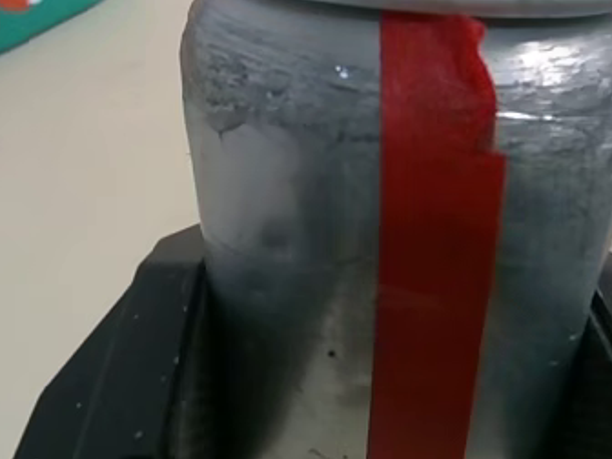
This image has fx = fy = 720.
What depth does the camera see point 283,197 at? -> 62 millimetres
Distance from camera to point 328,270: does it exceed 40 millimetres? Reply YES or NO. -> YES
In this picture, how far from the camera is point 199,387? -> 71 millimetres
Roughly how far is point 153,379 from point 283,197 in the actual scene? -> 20 millimetres
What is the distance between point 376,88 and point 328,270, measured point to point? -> 16 millimetres
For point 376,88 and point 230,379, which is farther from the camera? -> point 230,379
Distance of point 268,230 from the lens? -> 64 millimetres
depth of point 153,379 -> 64 millimetres
